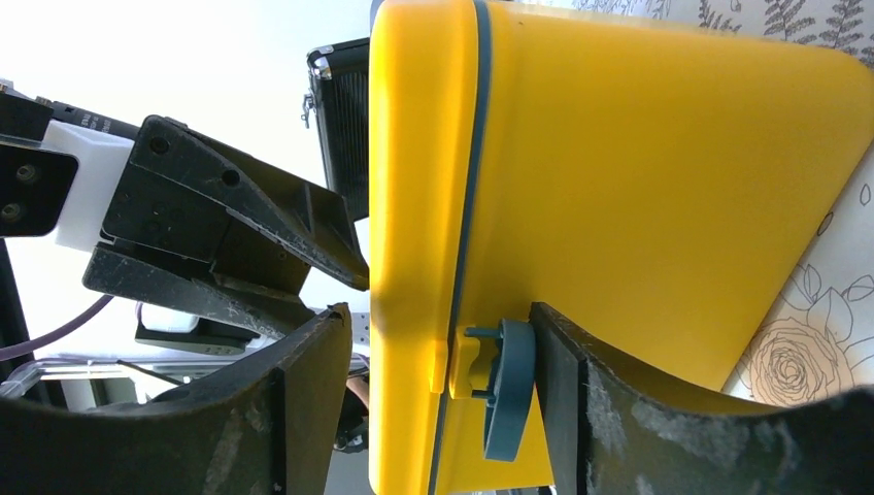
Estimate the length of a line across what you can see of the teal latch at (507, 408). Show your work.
True span ≈ 3.9 cm
Opposite edges: (498, 326), (514, 460)
Span in pixels = √((514 - 498)² + (460 - 326)²) = 135 px
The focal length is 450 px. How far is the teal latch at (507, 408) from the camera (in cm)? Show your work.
Depth = focal length × true span / span in pixels = 450 × 3.9 / 135 = 13.0 cm
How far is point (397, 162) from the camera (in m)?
0.119
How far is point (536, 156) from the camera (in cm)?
12.3
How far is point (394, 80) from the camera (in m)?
0.111
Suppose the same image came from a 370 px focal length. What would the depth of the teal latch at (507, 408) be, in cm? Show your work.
Depth = focal length × true span / span in pixels = 370 × 3.9 / 135 = 10.7 cm
